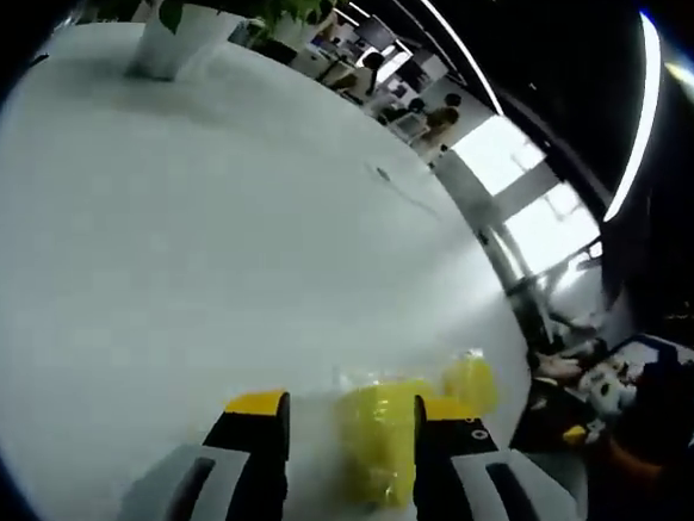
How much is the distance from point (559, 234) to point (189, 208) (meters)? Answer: They're about 5.195 meters apart.
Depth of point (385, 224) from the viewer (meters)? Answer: I'd estimate 0.383 meters.
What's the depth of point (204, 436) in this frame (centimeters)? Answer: It's roughly 9.2 centimeters from the lens.
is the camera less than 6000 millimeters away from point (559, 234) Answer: Yes
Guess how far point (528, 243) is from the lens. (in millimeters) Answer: It's roughly 3842 millimeters from the lens.
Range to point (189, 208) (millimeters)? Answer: 165 millimeters.
